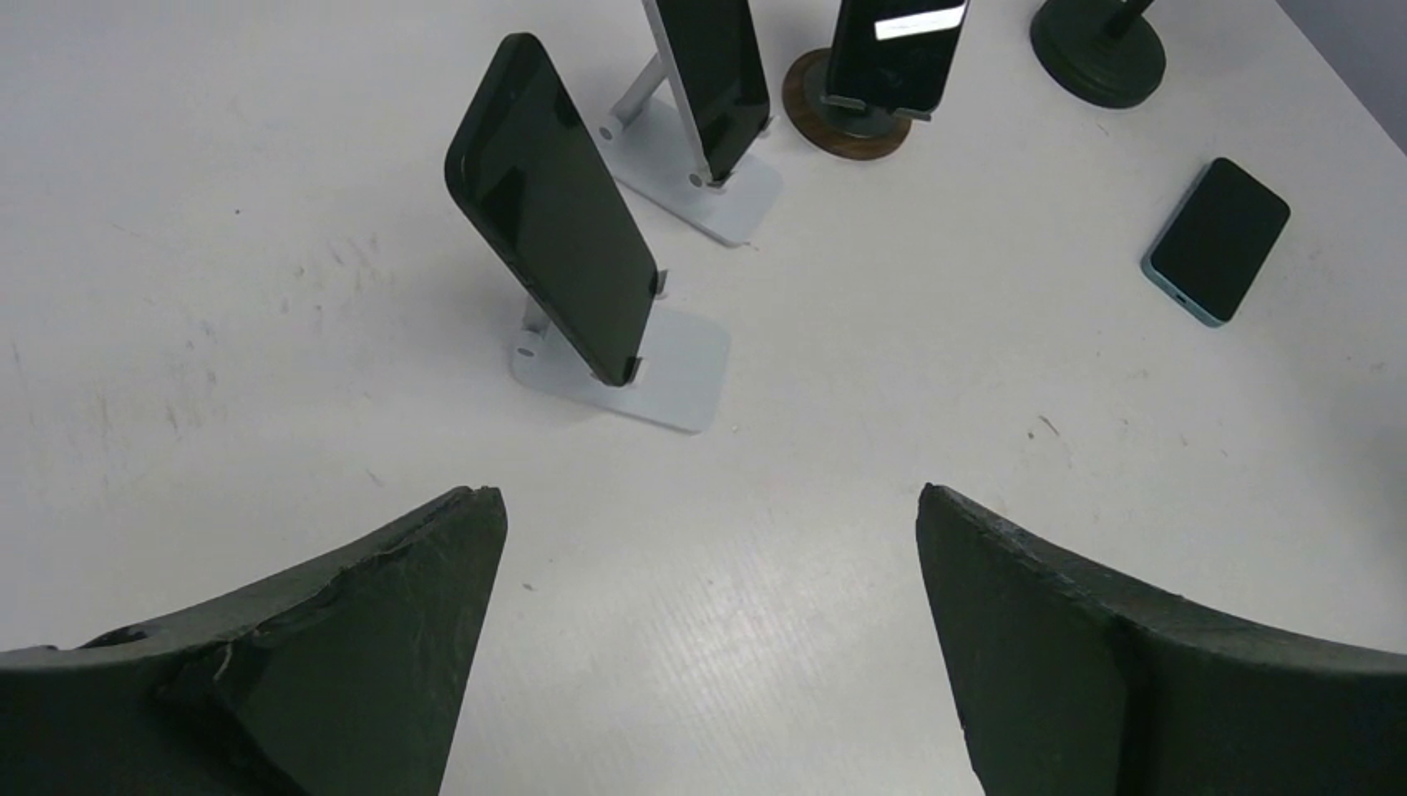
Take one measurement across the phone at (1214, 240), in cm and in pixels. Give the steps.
True span ≈ 7.0 cm
Opposite edges: (1175, 215), (1259, 268)
Span in pixels = √((1259 - 1175)² + (268 - 215)²) = 99 px
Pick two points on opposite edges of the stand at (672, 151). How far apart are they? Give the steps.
True span ≈ 10.6 cm
Opposite edges: (621, 101), (754, 231)
Span in pixels = √((754 - 621)² + (231 - 101)²) = 186 px
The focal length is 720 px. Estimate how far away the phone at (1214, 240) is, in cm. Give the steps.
Depth = focal length · true span / span in pixels = 720 · 7.0 / 99 = 50.9 cm
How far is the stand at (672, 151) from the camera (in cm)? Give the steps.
Depth = focal length · true span / span in pixels = 720 · 10.6 / 186 = 41.0 cm
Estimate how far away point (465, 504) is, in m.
0.13
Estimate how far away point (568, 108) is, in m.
0.25
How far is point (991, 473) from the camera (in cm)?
41.2
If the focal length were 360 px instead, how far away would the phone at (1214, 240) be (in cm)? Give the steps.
Depth = focal length · true span / span in pixels = 360 · 7.0 / 99 = 25.5 cm
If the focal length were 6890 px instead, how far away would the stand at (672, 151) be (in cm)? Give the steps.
Depth = focal length · true span / span in pixels = 6890 · 10.6 / 186 = 392.7 cm
